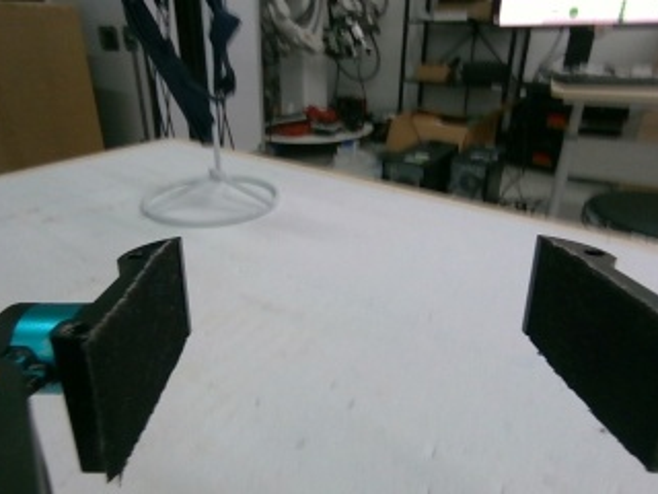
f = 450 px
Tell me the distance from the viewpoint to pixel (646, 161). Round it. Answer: 5 feet
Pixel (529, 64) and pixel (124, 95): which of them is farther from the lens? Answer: Pixel (529, 64)
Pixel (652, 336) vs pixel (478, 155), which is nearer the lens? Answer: Pixel (652, 336)
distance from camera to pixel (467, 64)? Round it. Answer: 9 feet
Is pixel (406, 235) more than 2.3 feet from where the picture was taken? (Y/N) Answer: N
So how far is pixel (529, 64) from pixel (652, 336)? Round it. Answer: 11 feet
